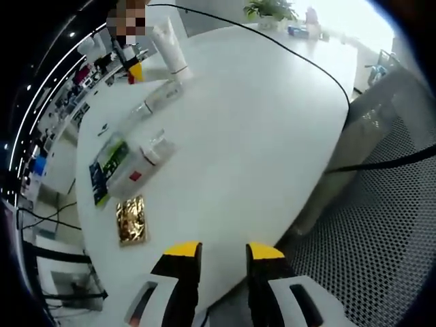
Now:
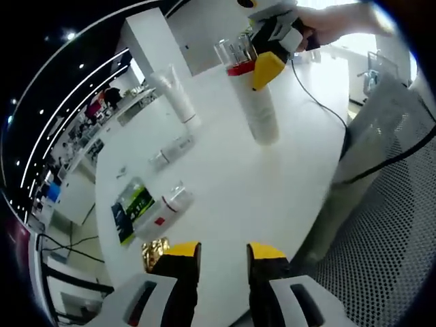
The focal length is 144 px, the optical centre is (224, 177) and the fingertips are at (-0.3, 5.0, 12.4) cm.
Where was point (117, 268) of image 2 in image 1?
[92, 234]
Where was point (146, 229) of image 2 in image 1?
[120, 186]
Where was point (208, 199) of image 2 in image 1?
[192, 151]
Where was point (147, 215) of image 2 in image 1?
[121, 170]
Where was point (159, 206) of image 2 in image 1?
[135, 158]
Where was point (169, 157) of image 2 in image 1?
[153, 107]
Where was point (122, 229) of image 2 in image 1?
[98, 190]
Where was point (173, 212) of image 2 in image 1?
[151, 166]
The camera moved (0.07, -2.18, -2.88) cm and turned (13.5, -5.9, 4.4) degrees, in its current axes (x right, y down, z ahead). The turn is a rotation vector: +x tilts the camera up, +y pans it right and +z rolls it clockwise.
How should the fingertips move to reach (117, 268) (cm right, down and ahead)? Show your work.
Same point in image 1: (92, 234)
Lens distortion: too large to triangulate
Depth ≈ 18.2 cm
Right of the camera ≈ -21.3 cm
Down from the camera ≈ 18.1 cm
From the fingertips = (right, down, depth) - fingertips = (-21.3, 18.1, 18.2) - (-0.3, 5.0, 12.4) = (-21.0, 13.1, 5.8) cm
Would closing now pinch that exact spot? no
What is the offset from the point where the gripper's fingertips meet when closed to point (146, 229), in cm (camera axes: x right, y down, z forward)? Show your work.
Same point in image 1: (120, 186)
Lens distortion: too large to triangulate
Depth ≈ 19.4 cm
Right of the camera ≈ -12.4 cm
Down from the camera ≈ 8.2 cm
From the fingertips = (right, down, depth) - fingertips = (-12.4, 8.2, 19.4) - (-0.3, 5.0, 12.4) = (-12.1, 3.2, 7.0) cm
Would closing now pinch that exact spot? no
